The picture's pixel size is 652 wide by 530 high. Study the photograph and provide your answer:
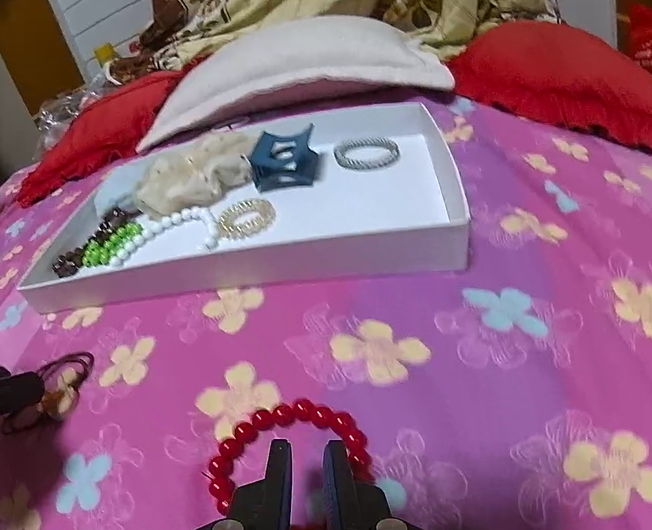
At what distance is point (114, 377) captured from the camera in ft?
0.65

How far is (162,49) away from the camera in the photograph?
920 millimetres

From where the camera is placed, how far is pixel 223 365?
189mm

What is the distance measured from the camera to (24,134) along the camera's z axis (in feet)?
4.17

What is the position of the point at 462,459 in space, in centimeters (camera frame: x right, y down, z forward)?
(5.4, 7.1, 13.0)

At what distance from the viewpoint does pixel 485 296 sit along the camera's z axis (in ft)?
0.63

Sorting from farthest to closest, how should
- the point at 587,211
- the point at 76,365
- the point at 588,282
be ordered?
the point at 587,211 > the point at 76,365 > the point at 588,282

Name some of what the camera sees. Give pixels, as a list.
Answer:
- red bead bracelet (290, 448)

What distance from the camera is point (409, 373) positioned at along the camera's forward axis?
166mm

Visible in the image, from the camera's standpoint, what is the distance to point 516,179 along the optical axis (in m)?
0.27

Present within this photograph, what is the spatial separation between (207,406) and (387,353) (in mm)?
89

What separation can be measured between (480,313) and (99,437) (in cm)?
20.8

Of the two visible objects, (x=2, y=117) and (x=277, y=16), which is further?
(x=2, y=117)

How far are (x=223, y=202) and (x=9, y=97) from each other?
64.23 inches

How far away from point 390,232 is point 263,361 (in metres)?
0.09

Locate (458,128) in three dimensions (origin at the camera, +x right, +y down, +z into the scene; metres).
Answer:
(0.129, -0.140, 0.358)

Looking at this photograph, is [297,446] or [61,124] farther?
[61,124]

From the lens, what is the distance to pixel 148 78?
61.5cm
